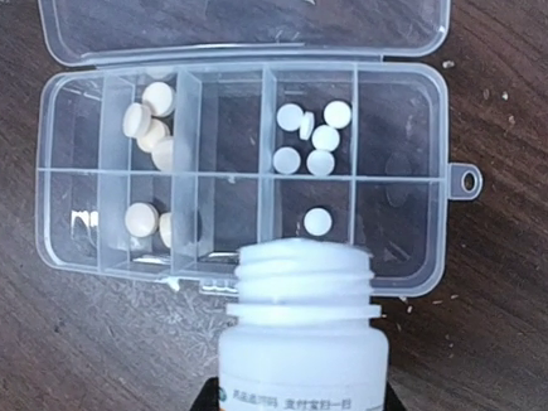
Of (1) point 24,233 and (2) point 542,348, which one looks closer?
(2) point 542,348

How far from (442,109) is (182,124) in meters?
0.076

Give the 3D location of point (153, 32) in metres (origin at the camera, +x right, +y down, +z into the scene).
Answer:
(-0.043, -0.060, 0.137)

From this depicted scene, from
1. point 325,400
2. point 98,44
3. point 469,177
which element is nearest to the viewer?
point 325,400

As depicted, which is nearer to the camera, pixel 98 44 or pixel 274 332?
pixel 274 332

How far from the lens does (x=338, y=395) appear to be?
6.3 cm

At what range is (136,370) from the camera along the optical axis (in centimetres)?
14.4

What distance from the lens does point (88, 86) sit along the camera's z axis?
0.130 metres

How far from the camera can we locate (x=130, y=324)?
14.4 centimetres

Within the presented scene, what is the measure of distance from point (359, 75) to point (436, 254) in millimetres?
55

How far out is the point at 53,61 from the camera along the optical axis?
145 millimetres

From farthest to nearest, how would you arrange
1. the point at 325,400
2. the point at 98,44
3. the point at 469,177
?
the point at 98,44, the point at 469,177, the point at 325,400

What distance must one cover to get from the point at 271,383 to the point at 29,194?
0.426ft

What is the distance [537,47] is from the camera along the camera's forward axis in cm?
11.7

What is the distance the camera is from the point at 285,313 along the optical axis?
7.0cm

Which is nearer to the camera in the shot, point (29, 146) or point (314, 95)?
point (314, 95)

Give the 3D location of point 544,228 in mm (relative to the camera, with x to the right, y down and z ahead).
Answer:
(88, 9, 120)

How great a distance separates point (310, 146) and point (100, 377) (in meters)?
0.117

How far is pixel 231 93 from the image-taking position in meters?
0.127

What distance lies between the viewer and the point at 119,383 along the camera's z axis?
0.479 feet

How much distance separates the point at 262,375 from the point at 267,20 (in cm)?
10.9

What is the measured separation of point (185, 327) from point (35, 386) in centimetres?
8.2

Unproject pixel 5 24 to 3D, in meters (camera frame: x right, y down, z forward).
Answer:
(-0.117, -0.075, 0.148)
